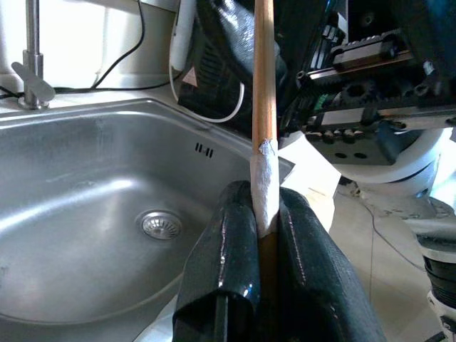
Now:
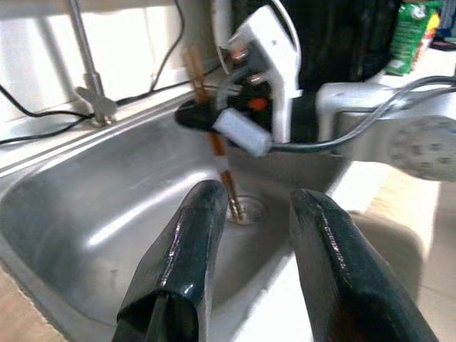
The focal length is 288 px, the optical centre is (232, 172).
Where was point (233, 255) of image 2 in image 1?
[143, 267]
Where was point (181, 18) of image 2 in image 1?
[141, 29]
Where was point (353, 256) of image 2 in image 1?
on the gripper
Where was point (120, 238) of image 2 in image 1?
[20, 233]
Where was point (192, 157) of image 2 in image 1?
[120, 164]
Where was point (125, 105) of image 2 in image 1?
[62, 95]
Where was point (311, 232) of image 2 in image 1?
on the gripper
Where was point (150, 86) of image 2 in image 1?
[94, 83]
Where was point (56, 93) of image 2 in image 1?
out of view
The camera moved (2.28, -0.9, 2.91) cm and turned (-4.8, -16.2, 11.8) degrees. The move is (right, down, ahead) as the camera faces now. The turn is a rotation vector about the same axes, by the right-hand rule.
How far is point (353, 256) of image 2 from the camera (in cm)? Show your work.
Match in image 1: it moves with the camera, so can't triangulate
Depth by eye ~ 6.4 cm
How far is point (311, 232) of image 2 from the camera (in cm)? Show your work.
Match in image 1: it moves with the camera, so can't triangulate
Depth by eye ~ 7.8 cm
